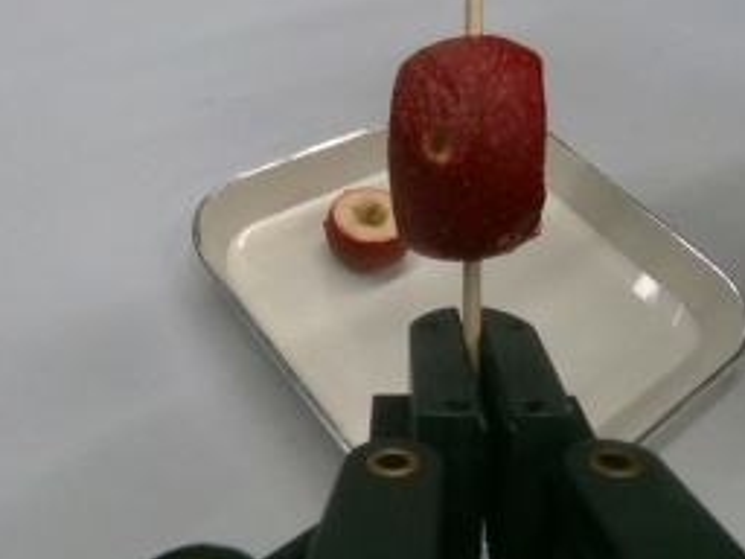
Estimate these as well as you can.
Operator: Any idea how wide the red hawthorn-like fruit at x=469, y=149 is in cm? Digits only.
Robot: 2.1
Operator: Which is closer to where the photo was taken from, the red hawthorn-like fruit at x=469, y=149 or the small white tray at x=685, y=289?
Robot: red hawthorn-like fruit
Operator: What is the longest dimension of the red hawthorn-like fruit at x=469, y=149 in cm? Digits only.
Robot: 3.0
